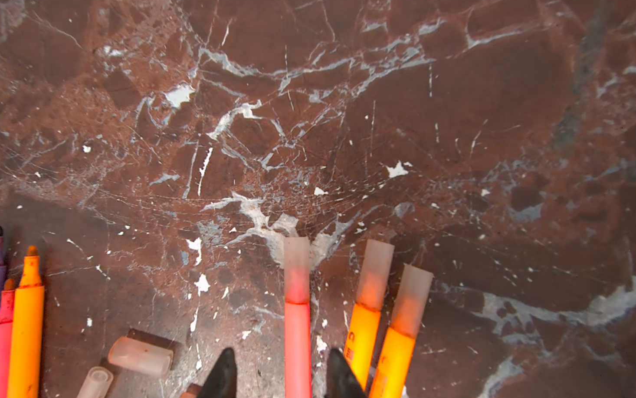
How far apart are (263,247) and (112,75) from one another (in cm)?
16.6

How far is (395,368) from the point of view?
0.544 feet

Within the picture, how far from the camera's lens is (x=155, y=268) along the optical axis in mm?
184

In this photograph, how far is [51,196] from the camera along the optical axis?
0.188 m

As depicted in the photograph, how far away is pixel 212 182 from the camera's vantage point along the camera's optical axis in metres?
0.191

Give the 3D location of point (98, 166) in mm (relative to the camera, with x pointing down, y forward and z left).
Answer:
(-22, 191, 159)

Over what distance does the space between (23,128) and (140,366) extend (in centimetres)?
18.9

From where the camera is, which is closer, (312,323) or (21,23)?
(312,323)

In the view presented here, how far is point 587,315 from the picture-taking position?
186 millimetres

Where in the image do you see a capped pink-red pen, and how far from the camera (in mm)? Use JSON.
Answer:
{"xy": [297, 360], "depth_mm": 165}

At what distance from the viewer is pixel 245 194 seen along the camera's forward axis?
190mm

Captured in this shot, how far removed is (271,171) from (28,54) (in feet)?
0.711

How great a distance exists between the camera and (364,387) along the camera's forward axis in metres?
0.168

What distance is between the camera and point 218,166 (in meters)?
0.192

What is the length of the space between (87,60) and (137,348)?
0.199 metres

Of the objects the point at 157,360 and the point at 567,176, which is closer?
the point at 157,360

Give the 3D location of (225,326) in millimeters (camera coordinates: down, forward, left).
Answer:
(76, 180, 59)

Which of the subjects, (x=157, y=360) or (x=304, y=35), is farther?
(x=304, y=35)
